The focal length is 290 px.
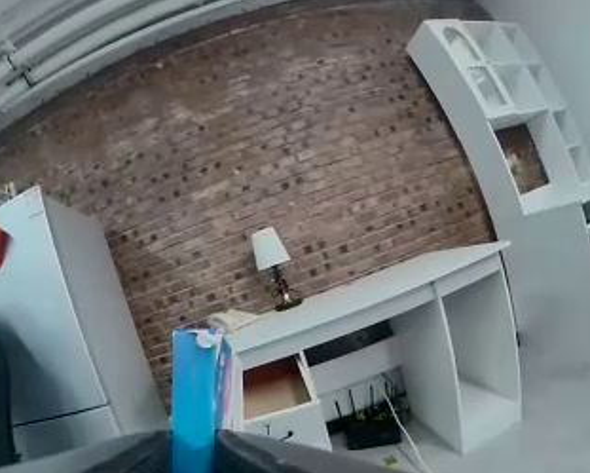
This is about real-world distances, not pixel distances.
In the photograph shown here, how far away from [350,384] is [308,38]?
1941 millimetres

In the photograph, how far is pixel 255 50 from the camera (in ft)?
5.364

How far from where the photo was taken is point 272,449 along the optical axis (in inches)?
3.24

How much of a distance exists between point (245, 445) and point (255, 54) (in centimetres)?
193.8

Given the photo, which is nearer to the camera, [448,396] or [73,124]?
[448,396]

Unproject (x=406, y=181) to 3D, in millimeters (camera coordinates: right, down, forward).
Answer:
(614, -305, 1646)

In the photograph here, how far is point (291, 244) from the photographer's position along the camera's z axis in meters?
1.478

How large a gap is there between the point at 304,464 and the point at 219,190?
146.8 cm

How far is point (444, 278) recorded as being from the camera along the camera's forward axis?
98.5cm

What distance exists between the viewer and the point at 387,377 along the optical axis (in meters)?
1.352

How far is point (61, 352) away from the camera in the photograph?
2.171 feet

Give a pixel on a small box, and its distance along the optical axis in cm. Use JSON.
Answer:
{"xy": [198, 430], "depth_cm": 8.9}

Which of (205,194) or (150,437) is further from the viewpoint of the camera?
(205,194)

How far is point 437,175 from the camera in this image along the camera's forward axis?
168.9 cm

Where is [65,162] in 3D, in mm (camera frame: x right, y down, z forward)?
(-1281, -507, 1322)

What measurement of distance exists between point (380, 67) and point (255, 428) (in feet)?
6.499

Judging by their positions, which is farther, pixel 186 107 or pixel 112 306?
pixel 186 107

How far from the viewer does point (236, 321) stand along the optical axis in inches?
44.72
